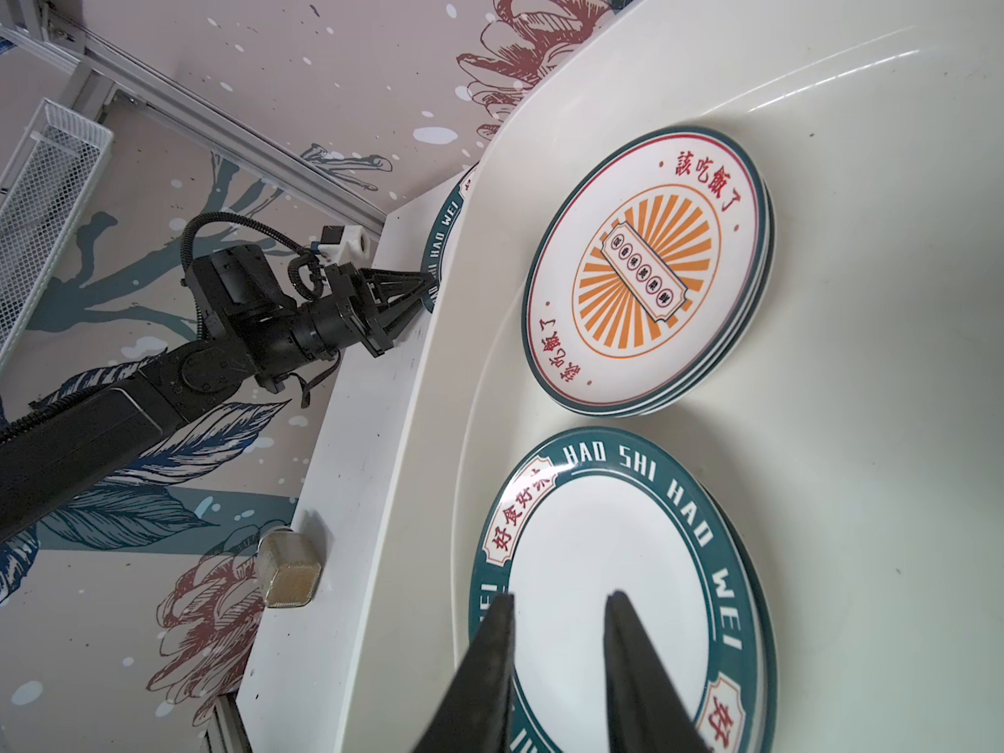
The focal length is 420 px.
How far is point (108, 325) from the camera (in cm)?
54.1
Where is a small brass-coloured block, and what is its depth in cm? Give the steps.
Pixel: (290, 567)
Edge pixels: (289, 528), (289, 607)
Span in the image = 607 - 528 = 79 px
Real span ≈ 9.3 cm
Distance = focal length × real span / span in the image = 420 × 9.3 / 79 = 49.4 cm
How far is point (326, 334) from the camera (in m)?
0.451
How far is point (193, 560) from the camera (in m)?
0.601
